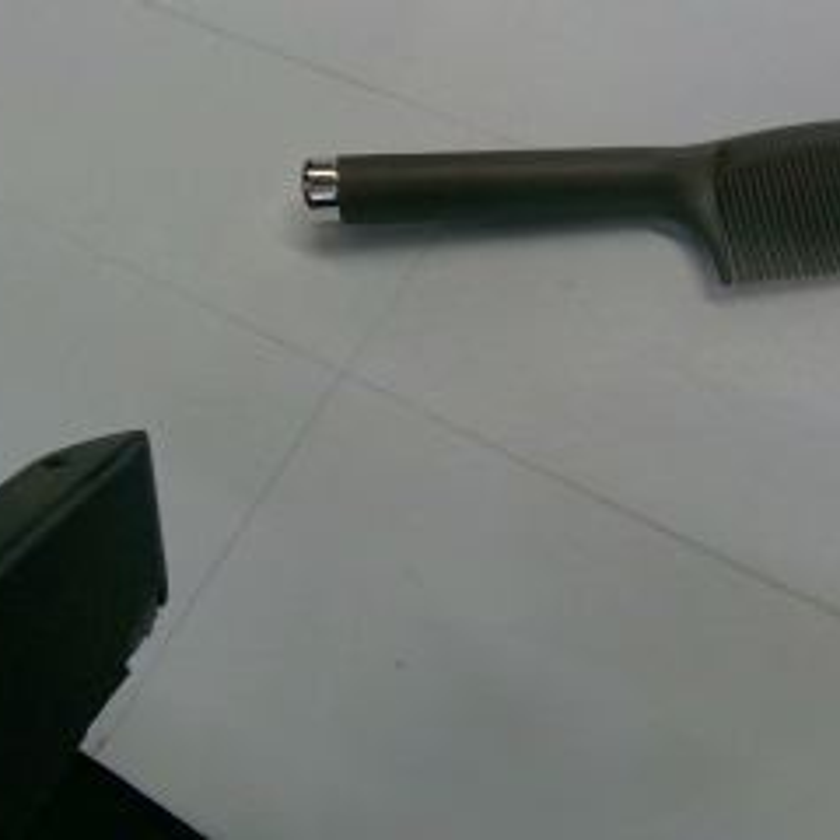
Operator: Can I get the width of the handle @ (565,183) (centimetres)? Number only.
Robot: 1.8
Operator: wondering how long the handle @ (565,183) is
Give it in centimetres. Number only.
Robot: 10.4
